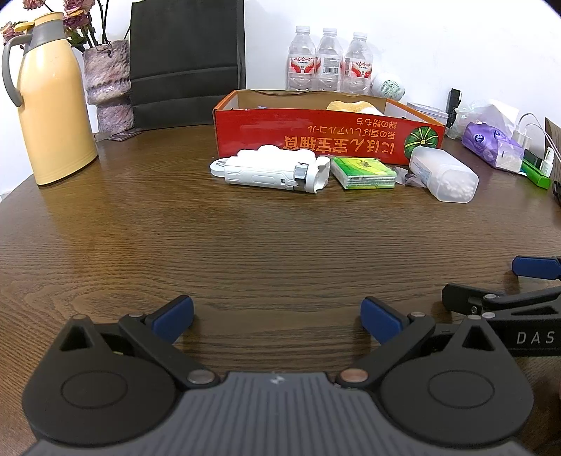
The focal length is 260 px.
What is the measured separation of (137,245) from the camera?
0.677 feet

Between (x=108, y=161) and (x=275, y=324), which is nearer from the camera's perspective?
(x=275, y=324)

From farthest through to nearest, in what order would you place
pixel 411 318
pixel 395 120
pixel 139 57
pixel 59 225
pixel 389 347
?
pixel 139 57 > pixel 395 120 > pixel 59 225 > pixel 411 318 > pixel 389 347

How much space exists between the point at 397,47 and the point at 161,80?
57.7cm

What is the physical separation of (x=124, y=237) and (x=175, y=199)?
0.074 metres

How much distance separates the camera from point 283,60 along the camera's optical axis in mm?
536

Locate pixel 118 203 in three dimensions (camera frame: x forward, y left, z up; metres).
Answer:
(0.262, 0.185, 0.038)

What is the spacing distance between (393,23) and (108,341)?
76.9 cm

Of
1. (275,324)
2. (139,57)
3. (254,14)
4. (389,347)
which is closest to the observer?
(389,347)

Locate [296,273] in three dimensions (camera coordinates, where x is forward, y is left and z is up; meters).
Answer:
(0.185, -0.012, -0.027)

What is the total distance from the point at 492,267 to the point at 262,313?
0.699ft

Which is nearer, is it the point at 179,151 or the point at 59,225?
the point at 59,225

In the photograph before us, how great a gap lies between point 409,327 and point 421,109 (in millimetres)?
644

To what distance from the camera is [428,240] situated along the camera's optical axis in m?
0.215

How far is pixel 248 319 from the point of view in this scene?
6.06 inches

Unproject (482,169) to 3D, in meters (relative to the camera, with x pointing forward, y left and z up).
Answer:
(0.386, -0.398, 0.130)

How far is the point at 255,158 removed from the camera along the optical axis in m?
0.275

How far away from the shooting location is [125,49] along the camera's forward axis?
0.423 meters

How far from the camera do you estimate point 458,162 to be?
0.271 metres

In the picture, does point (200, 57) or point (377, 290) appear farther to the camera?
point (200, 57)

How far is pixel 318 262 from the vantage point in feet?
0.636

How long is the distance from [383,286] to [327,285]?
0.135 feet

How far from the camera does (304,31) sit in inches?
18.08
